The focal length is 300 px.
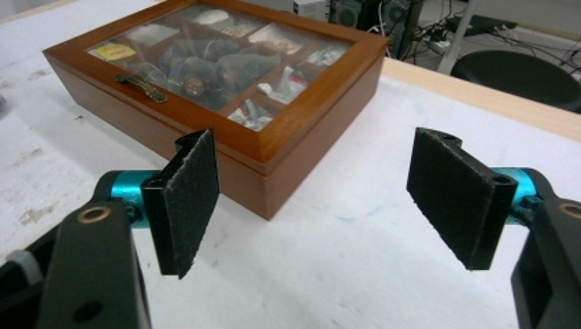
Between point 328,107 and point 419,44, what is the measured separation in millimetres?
1893

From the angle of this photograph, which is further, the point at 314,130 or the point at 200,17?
the point at 200,17

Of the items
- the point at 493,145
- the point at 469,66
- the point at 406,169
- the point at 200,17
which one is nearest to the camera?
the point at 406,169

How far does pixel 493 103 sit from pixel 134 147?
378mm

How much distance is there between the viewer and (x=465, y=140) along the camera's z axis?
28.1 centimetres

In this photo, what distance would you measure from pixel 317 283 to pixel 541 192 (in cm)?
14.1

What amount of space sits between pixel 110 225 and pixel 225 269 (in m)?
0.144

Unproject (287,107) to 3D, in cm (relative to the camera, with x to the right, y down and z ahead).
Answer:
(-0.2, -4.1, 21.2)

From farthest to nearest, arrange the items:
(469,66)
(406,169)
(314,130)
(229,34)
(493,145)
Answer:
(469,66)
(229,34)
(493,145)
(406,169)
(314,130)

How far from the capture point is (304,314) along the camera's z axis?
7.08 inches

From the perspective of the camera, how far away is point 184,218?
0.085 m

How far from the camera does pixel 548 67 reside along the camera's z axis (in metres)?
0.797

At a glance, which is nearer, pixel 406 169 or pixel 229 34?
pixel 406 169

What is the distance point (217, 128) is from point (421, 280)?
0.552 ft

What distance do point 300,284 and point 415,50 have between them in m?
1.885

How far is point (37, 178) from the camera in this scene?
9.75 inches

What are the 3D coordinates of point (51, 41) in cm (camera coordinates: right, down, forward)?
(-33.1, -17.1, 41.0)

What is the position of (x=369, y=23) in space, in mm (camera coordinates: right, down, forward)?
(407, -720, 1512)

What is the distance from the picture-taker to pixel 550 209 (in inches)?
2.76

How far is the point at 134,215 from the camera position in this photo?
0.269 ft

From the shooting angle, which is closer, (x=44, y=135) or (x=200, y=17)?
(x=44, y=135)

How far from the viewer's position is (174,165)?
86mm

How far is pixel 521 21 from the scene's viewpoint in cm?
133.5
